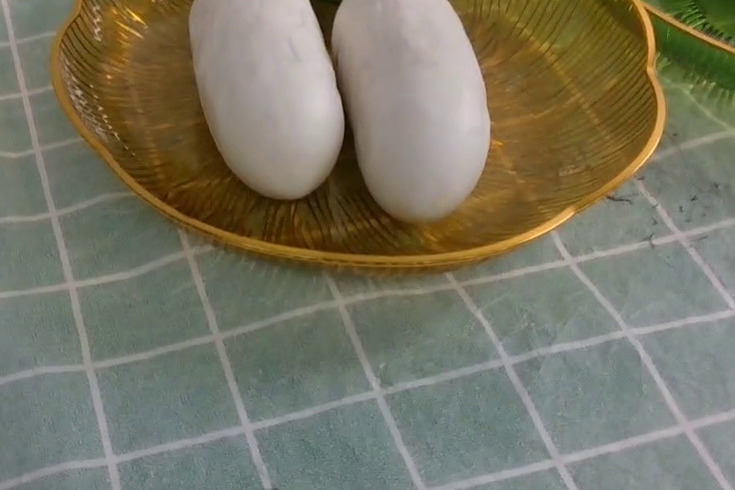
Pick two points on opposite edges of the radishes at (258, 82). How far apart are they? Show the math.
True size: about 5.2 cm
Edge pixels: (200, 97), (332, 65)
Size in pixels = sqrt((332 - 200)^2 + (97 - 65)^2) = 136 px
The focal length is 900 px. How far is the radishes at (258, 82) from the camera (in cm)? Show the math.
Distance = focal length * true size / size in pixels = 900 * 5.2 / 136 = 34.4 cm
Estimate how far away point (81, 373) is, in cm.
31.6
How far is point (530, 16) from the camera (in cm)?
41.7
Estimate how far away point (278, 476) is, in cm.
29.2
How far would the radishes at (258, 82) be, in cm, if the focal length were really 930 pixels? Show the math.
Distance = focal length * true size / size in pixels = 930 * 5.2 / 136 = 35.6 cm
